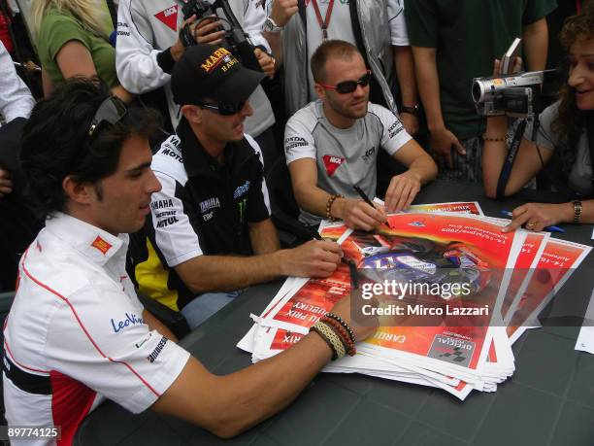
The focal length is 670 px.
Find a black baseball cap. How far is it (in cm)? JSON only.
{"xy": [212, 76], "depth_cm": 165.4}
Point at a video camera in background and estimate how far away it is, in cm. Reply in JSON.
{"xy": [511, 93], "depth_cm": 166.6}
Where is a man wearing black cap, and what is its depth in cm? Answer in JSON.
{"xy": [215, 198], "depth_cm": 176.0}
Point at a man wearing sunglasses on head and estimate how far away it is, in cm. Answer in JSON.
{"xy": [98, 294], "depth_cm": 120.9}
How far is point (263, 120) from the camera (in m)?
2.298
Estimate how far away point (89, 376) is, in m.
1.202
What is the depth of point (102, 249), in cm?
132.9
